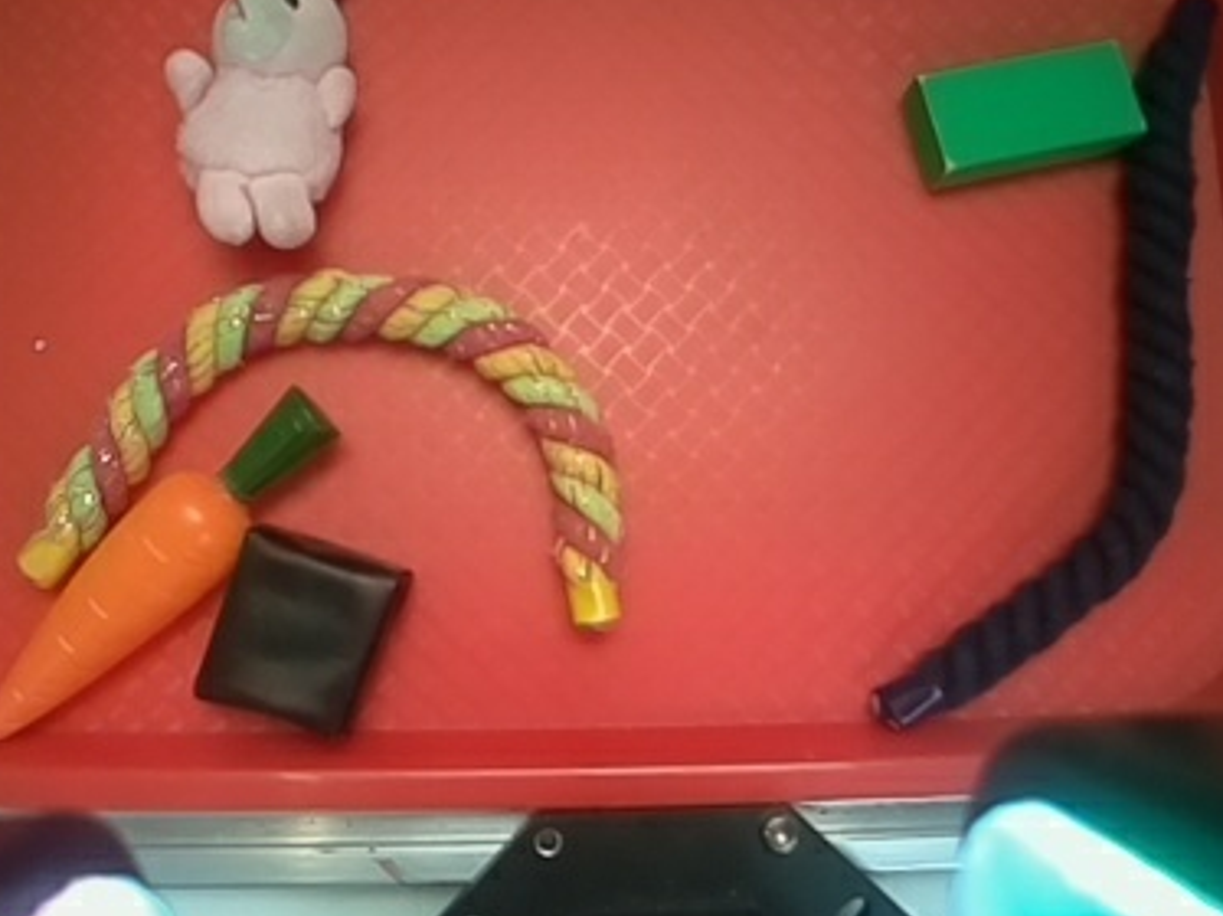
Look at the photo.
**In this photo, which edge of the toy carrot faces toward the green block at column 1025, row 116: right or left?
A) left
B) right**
B)

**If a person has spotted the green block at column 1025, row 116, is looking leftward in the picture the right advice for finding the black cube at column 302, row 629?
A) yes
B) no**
A)

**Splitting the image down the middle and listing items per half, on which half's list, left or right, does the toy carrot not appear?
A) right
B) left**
A)

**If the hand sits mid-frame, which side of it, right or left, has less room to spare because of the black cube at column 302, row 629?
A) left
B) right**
A)

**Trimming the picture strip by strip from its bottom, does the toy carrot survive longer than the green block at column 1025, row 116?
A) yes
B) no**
B)

